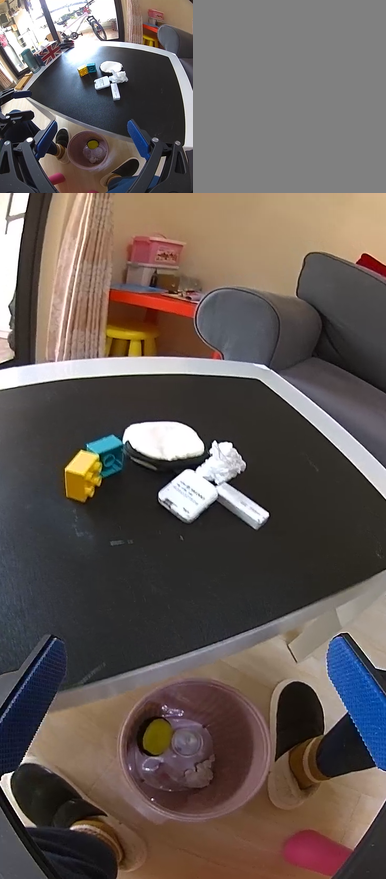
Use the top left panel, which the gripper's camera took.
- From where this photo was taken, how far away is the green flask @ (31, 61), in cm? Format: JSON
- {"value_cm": 38.8}
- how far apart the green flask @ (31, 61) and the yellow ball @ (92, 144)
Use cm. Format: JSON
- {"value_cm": 64.1}
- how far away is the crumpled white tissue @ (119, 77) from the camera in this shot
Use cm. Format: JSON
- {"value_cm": 26.2}
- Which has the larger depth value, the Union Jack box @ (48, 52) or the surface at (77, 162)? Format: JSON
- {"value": "Union Jack box @ (48, 52)"}
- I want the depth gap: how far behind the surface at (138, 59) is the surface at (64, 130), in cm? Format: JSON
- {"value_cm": 28.3}
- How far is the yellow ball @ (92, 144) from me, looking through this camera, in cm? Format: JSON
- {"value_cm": 54.9}
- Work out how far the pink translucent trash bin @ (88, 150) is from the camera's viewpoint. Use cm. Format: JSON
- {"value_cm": 54.5}
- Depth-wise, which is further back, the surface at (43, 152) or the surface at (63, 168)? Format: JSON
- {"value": "surface at (63, 168)"}
